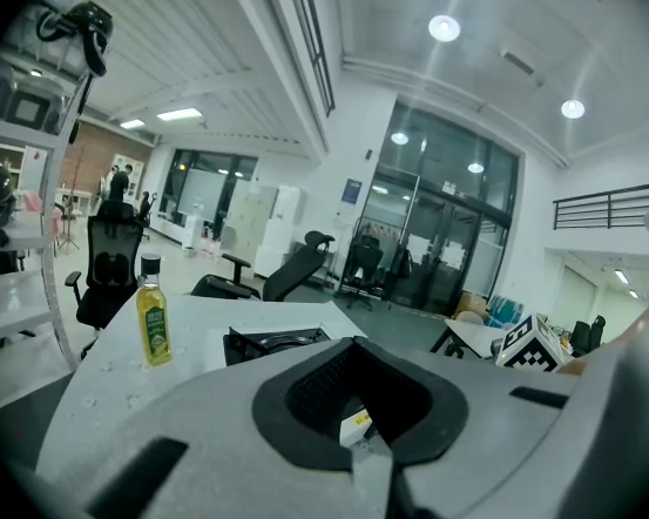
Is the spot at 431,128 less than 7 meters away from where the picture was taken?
Yep
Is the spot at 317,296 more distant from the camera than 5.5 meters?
Nope
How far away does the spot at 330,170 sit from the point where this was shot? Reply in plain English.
From the lens, the spot at 330,170 is about 3.23 meters away.
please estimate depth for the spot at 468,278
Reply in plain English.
The spot at 468,278 is at a depth of 3.20 meters.
